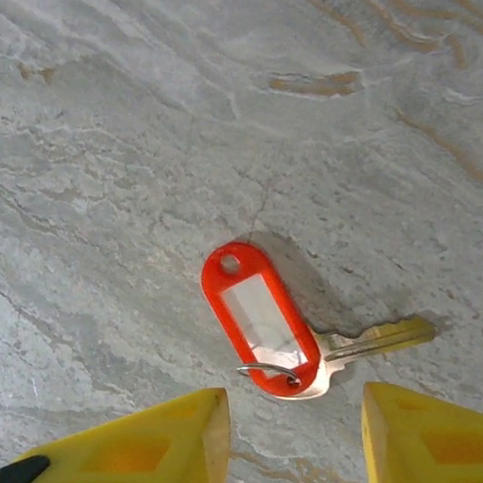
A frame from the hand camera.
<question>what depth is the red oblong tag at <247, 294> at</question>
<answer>Approx. 13.3 cm.</answer>
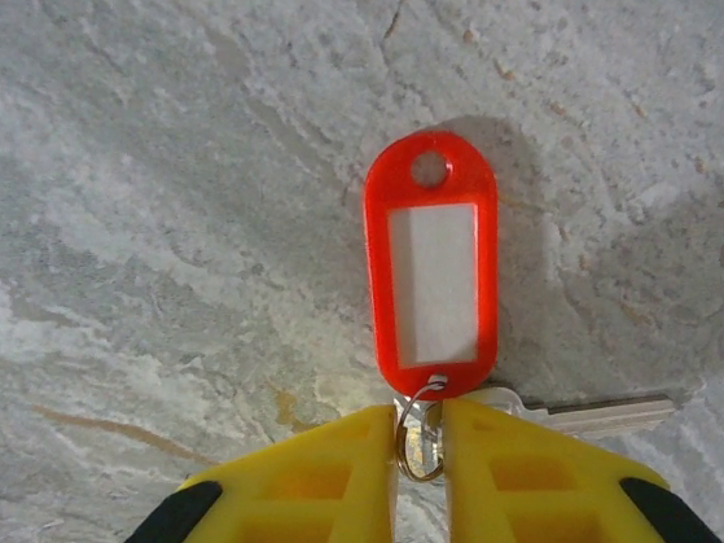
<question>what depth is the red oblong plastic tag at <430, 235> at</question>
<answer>Approx. 8.5 cm.</answer>
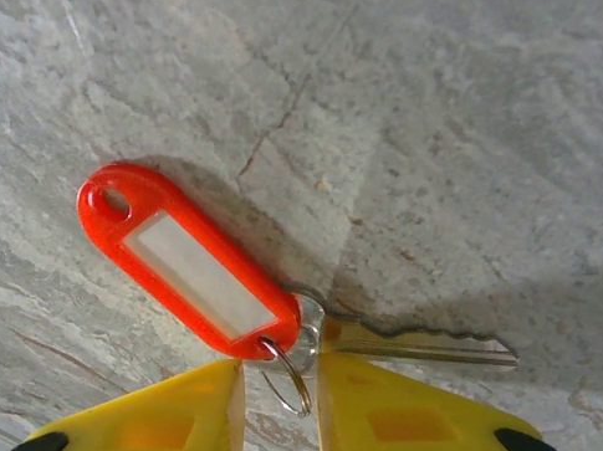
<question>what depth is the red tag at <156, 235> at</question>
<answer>Approx. 8.8 cm.</answer>
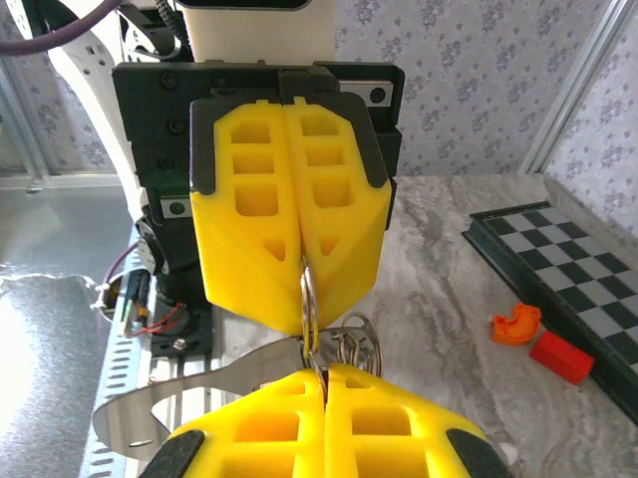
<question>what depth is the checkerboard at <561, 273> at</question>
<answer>Approx. 56.5 cm.</answer>
